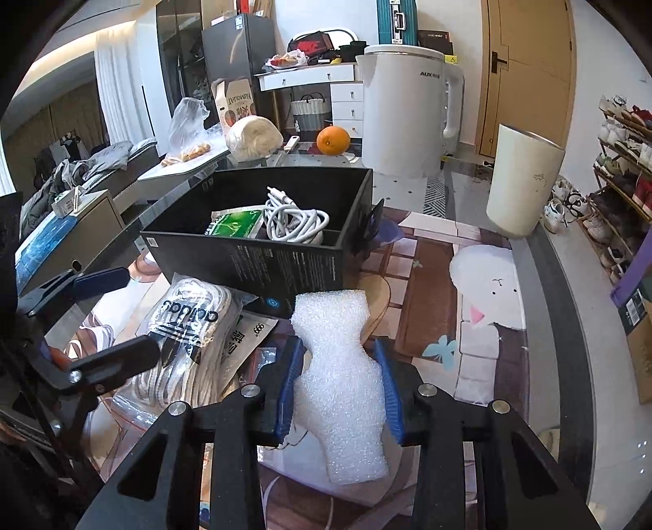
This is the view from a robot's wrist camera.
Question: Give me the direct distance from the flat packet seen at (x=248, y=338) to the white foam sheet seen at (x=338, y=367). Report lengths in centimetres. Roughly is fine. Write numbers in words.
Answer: nine centimetres

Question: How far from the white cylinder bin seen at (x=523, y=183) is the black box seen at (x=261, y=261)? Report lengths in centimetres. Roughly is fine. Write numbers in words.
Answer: twenty-seven centimetres

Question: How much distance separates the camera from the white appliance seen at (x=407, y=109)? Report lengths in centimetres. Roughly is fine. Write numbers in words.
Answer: thirty centimetres

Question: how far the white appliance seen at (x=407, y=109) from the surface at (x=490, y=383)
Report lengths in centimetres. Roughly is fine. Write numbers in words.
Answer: thirty-six centimetres

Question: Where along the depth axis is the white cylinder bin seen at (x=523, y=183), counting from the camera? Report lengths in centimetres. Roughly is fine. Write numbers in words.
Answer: twenty centimetres

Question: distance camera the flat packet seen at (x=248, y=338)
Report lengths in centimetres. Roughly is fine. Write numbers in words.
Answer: seventeen centimetres

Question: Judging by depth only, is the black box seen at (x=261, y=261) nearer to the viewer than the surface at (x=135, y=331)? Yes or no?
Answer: yes

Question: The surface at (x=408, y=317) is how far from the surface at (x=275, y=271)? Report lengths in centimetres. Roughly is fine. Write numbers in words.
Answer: ten centimetres

